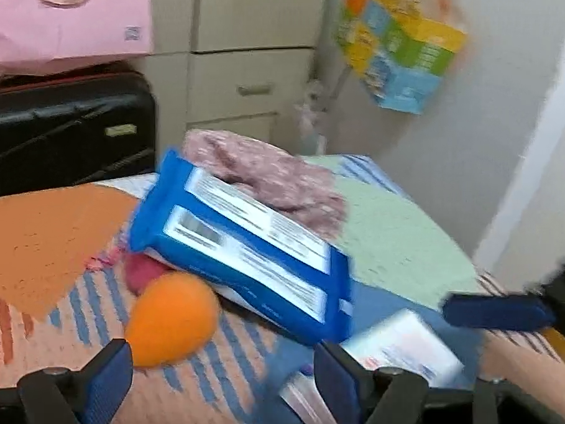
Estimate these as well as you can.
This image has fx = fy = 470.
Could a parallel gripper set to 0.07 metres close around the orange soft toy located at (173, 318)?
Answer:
Yes.
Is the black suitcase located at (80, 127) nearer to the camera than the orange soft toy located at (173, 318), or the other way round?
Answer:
orange soft toy
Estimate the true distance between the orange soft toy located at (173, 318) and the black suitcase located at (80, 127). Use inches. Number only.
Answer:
23.8
